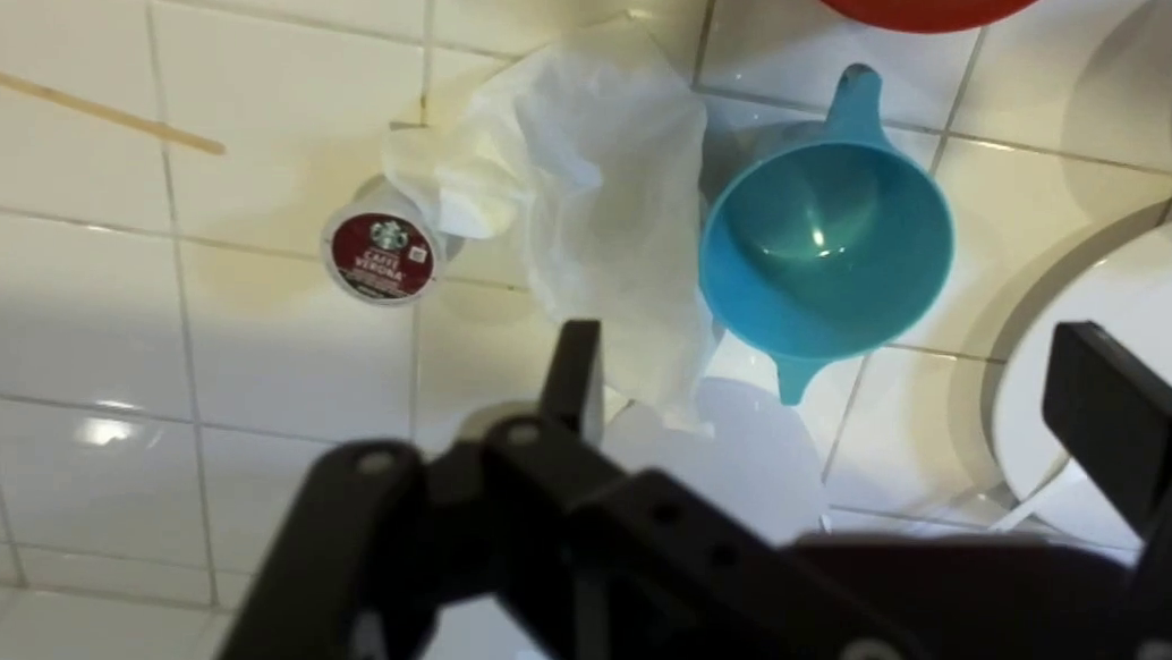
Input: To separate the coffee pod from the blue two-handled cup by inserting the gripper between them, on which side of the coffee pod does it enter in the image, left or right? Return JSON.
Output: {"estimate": "right"}
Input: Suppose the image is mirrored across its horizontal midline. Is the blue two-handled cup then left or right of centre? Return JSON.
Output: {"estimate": "right"}
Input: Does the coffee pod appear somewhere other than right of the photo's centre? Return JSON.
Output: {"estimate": "yes"}
